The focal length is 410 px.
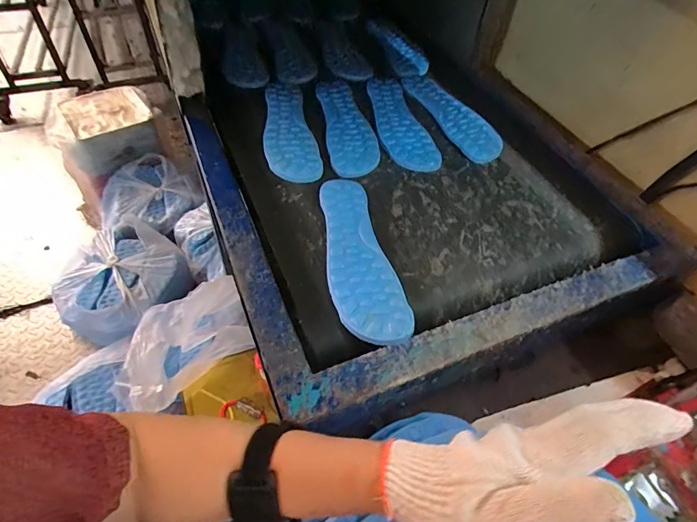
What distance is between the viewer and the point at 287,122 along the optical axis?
68.6cm

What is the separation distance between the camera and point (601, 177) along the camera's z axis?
0.668m

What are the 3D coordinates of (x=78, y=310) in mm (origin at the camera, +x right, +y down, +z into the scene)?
(-644, 118, 960)

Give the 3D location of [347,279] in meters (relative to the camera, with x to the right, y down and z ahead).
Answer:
(-0.002, 0.022, 0.497)

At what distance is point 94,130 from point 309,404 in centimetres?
118.4

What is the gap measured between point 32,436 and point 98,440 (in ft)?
0.130

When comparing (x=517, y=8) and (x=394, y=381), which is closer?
(x=394, y=381)

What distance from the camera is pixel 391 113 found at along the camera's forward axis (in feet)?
2.412

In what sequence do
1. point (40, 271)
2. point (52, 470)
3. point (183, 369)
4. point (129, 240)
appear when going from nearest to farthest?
1. point (52, 470)
2. point (183, 369)
3. point (129, 240)
4. point (40, 271)

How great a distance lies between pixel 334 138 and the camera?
0.665 m

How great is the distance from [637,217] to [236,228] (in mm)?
573

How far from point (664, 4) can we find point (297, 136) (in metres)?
0.524

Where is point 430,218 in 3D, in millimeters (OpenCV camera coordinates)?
(114, -60, 585)

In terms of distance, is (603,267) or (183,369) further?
(183,369)

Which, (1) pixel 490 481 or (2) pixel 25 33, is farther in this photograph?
(2) pixel 25 33

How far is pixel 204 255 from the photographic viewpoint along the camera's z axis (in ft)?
3.741

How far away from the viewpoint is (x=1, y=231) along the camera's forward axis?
134.8 cm

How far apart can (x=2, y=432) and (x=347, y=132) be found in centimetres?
58.6

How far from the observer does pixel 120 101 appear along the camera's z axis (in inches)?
47.72

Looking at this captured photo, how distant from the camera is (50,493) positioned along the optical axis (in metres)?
0.222

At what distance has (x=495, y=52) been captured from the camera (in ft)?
2.773

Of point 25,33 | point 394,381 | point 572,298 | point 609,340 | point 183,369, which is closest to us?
point 394,381

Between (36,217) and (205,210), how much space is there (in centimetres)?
69.9
